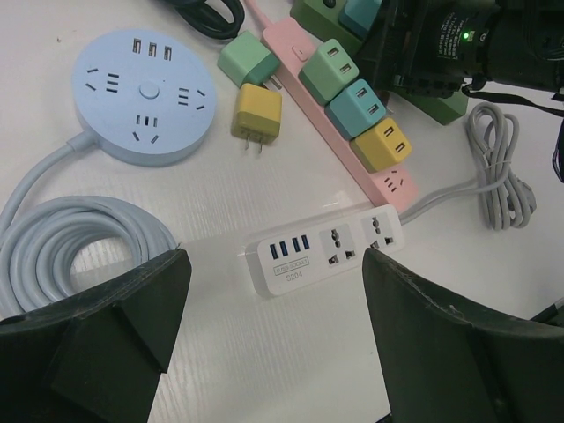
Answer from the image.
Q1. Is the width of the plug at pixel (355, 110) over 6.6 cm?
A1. Nope.

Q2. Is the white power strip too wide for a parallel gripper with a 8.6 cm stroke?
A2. Nope.

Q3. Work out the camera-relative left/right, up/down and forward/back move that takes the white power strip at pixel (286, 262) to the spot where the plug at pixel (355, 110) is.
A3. 6.3 cm to the right, 13.5 cm up and 2.0 cm forward.

